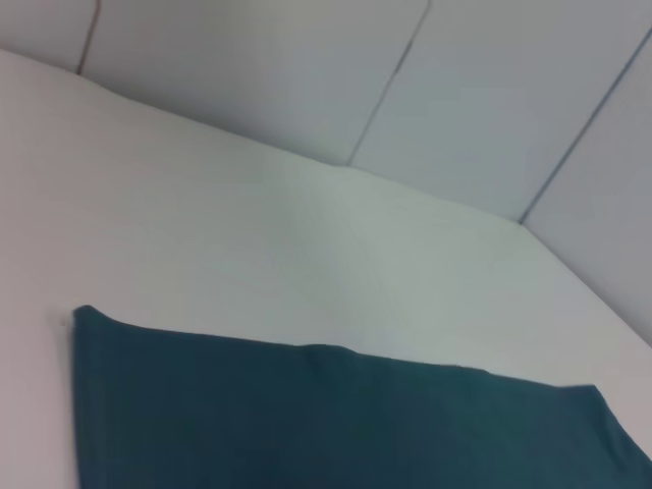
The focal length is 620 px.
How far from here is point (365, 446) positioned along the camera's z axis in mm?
422

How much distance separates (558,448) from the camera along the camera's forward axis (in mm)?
532

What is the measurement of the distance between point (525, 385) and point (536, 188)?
0.598 meters

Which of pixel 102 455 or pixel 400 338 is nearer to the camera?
pixel 102 455

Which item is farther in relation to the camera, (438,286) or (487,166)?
(487,166)

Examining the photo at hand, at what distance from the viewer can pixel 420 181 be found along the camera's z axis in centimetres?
100.2

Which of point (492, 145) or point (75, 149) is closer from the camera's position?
point (75, 149)

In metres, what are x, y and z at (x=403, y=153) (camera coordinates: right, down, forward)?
(0.130, -0.147, 0.958)

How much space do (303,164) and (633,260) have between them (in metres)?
0.537

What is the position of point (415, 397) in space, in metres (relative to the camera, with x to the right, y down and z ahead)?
(0.076, 0.119, 0.496)

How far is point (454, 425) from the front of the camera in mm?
491

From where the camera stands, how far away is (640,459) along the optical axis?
0.572 m

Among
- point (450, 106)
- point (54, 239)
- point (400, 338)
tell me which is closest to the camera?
point (54, 239)

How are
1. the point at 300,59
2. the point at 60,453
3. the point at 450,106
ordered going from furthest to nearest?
the point at 450,106 → the point at 300,59 → the point at 60,453

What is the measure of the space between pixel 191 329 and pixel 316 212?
31.7 centimetres

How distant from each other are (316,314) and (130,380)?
0.663 ft

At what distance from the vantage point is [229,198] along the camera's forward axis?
0.658 meters

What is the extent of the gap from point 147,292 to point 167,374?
8.6 centimetres

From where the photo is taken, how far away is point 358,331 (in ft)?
1.808

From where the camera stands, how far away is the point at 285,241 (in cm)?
63.2

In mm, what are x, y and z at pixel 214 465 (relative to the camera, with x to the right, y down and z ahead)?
(-59, 122, 351)

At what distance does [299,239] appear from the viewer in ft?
2.135

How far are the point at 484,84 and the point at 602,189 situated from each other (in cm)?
27.9
